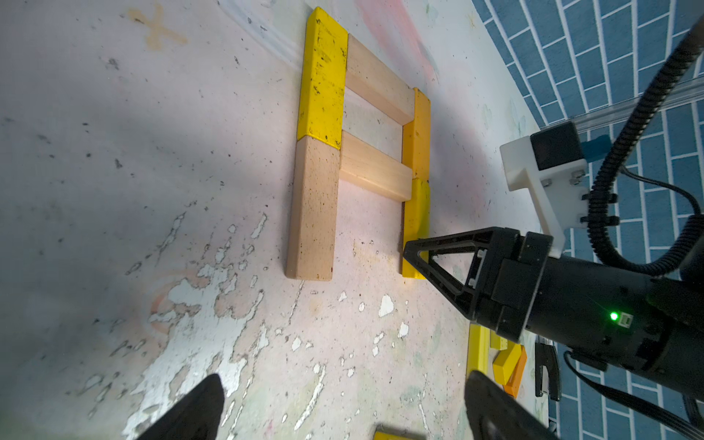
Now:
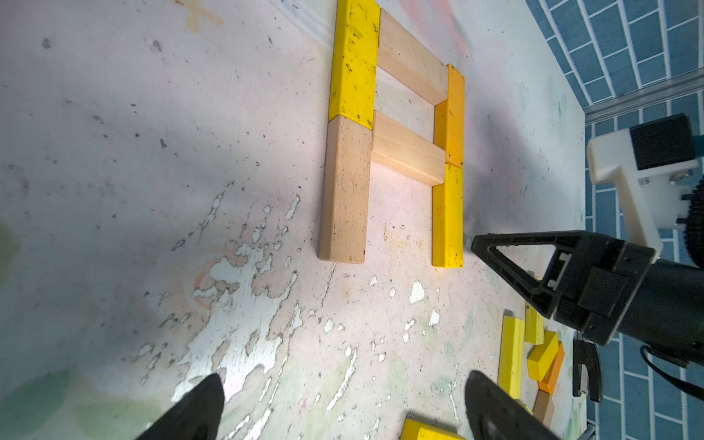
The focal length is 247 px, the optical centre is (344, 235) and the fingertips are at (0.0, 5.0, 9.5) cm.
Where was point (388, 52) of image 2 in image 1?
[356, 75]
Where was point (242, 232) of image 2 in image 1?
[205, 252]
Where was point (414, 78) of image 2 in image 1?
[381, 100]
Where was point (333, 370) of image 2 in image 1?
[301, 389]
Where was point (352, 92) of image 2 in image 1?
[320, 113]
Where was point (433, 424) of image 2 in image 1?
[402, 435]
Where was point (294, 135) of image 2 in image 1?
[261, 154]
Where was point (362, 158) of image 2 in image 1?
[329, 178]
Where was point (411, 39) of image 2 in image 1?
[379, 63]
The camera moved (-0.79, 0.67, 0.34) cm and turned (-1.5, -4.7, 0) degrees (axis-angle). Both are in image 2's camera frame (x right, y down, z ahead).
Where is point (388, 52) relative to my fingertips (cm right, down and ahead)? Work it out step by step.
In image 1: (356, 75)
Lens distortion: small
Corrected for the turn = (356, 75) rotated by (1.5, 4.7, 0) degrees = (377, 64)
Shift in y = 64 − 52 = 12 px
Pixels from centre = 64 − 235 = -171 px
Depth = (focal length × move down − pixels from centre × move ahead) ÷ shift = (247 × 0.67 − (-171) × 0.34) ÷ 12 = (165.49 − (-58.14)) ÷ 12 = 223.63 ÷ 12 = 18.6 cm
Right of the camera ≈ 3.4 cm
Down from the camera ≈ -12.9 cm
Offset = (right, down, depth) − fingertips = (3.4, -12.9, 18.6) − (0.0, 5.0, 9.5) = (3.4, -17.9, 9.1) cm
Between the fingers? no
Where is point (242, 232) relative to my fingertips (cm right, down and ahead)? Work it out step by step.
In image 1: (205, 252)
Lens distortion: small
Corrected for the turn = (205, 252) rotated by (1.5, 4.7, 0) degrees = (231, 245)
Shift in y = 245 − 232 = 13 px
Pixels from centre = 245 − 235 = 10 px
Depth = (focal length × move down − pixels from centre × move ahead) ÷ shift = (247 × 0.67 − 10 × 0.34) ÷ 13 = (165.49 − 3.4) ÷ 13 = 162.09 ÷ 13 = 12.5 cm
Right of the camera = (x − centre x) × depth ÷ focal length = (242 − 344) × 12.5 ÷ 247 = -5.2 cm
Down from the camera = (y − centre y) × depth ÷ focal length = (232 − 235) × 12.5 ÷ 247 = -0.2 cm
Offset = (right, down, depth) − fingertips = (-5.2, -0.2, 12.5) − (0.0, 5.0, 9.5) = (-5.2, -5.2, 3.0) cm
Between the fingers? no
